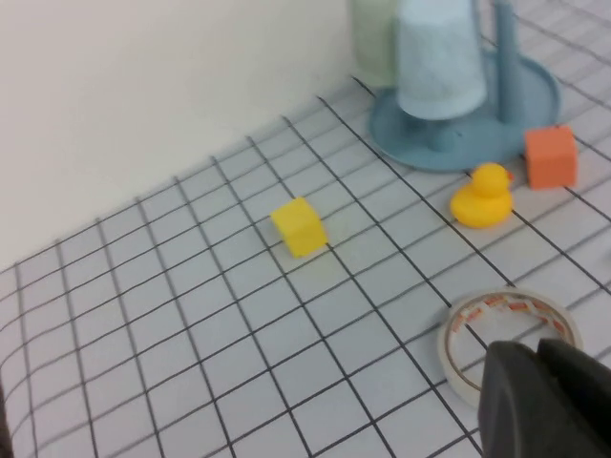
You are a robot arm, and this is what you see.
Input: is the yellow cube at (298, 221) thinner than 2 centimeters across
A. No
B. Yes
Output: A.
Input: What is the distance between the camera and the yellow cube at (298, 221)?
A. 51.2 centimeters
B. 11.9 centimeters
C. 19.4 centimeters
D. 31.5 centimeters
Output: A.
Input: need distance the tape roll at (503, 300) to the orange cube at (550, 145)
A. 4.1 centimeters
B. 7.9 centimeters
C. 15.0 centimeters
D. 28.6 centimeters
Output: C.
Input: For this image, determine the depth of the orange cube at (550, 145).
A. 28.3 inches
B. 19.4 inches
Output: B.
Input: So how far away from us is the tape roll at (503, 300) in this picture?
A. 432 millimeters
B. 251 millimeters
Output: A.
